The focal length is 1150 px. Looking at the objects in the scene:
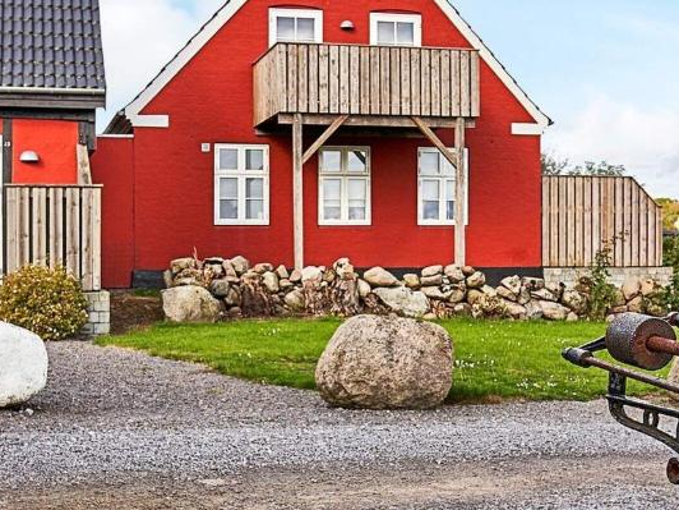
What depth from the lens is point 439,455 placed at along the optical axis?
8007 mm

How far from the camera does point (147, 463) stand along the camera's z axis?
7.46 meters

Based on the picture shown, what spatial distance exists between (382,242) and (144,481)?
16605mm

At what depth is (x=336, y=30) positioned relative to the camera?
23.0 m

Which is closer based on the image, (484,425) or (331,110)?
(484,425)

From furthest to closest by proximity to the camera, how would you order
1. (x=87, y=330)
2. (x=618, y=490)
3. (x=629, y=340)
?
(x=87, y=330)
(x=618, y=490)
(x=629, y=340)

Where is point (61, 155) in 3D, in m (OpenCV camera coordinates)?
(-4.30, -1.54, 17.53)

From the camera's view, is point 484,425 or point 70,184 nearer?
point 484,425

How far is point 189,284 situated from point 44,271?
4.29 meters

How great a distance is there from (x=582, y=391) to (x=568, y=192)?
45.3 ft

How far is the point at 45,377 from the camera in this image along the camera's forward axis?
9.43 metres

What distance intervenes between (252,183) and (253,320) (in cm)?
501

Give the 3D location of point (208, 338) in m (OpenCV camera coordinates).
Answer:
(-1.74, 1.11, 15.32)

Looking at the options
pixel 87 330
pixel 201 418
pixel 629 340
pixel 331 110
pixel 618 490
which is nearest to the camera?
pixel 629 340

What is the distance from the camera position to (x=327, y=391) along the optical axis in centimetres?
992

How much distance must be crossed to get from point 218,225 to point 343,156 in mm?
2937

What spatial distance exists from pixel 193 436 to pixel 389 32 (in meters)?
16.2

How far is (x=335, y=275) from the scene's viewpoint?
64.6 ft

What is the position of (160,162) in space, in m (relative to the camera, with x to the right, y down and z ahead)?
(-3.47, -1.78, 22.11)

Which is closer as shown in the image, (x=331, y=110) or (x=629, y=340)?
(x=629, y=340)

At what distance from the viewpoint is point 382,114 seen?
2124 centimetres

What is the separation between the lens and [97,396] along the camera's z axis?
33.4 ft

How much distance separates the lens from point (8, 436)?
822cm
